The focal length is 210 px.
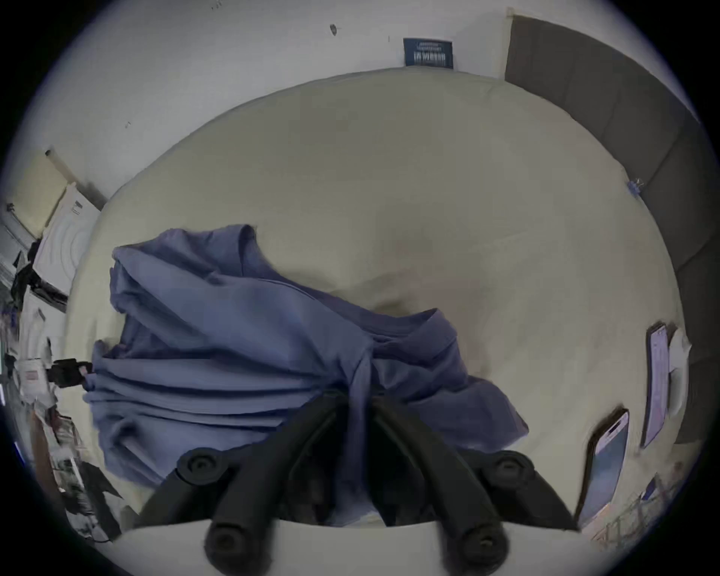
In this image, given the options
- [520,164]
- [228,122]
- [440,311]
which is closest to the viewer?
[440,311]

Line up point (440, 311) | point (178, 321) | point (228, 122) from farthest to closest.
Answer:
point (228, 122), point (178, 321), point (440, 311)

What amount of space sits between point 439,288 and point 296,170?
21.5 centimetres

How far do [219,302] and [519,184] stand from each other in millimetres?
323

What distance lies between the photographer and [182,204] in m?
0.263

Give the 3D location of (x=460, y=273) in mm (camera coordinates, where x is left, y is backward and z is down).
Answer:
(-77, -151, -11)

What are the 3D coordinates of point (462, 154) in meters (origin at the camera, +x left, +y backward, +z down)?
(-0.121, -0.201, -0.158)

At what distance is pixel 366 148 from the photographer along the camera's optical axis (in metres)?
0.227

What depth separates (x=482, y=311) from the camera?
0.142 m

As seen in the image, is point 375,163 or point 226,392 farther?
point 375,163

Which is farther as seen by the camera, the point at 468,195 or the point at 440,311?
the point at 468,195

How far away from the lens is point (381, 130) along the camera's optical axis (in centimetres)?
24.1

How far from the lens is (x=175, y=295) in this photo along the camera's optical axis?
0.548 ft

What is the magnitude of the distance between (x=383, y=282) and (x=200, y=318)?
169mm

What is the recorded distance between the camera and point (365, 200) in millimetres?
191

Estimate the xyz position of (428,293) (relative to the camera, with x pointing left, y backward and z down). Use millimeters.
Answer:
(-49, -150, 4)

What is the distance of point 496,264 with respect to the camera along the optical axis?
14.9cm

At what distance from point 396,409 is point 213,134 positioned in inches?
28.41

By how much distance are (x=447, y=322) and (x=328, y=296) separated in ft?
0.299

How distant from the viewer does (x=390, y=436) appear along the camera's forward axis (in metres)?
0.063

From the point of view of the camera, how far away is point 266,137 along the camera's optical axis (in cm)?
29.6

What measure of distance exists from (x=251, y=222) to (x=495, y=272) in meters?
0.241
